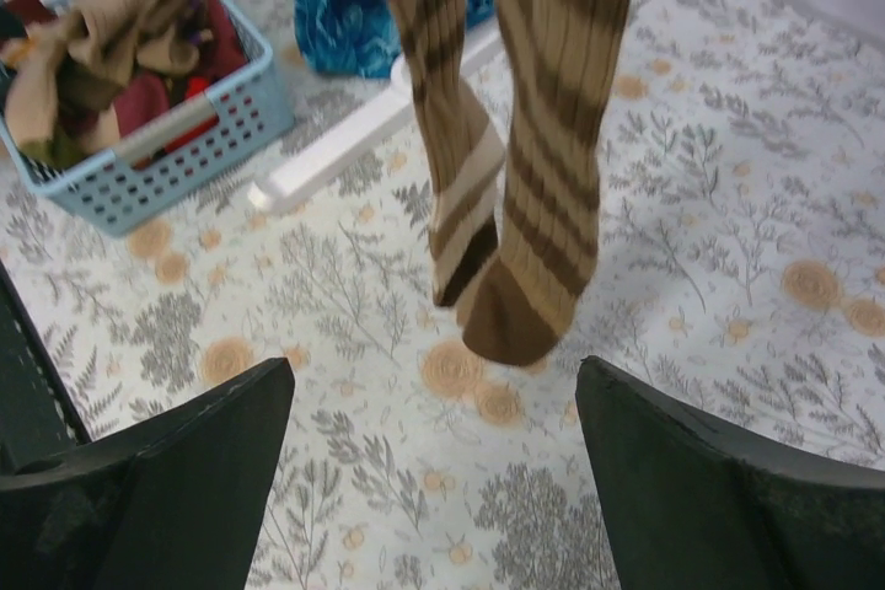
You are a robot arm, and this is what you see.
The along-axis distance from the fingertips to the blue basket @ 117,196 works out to 25.5 centimetres.
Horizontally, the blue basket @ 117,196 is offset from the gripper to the left.
